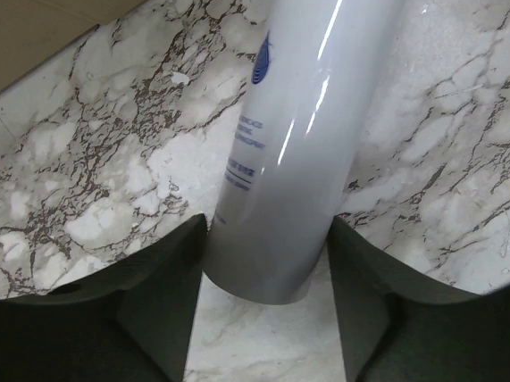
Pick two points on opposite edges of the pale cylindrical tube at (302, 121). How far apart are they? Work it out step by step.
True size ≈ 4.1 cm
Edges: (244, 105), (358, 138)
Size in pixels = √((358 − 244)² + (138 − 105)²) = 119 px
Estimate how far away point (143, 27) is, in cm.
15.6
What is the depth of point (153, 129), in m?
0.163
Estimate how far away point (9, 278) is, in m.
0.191
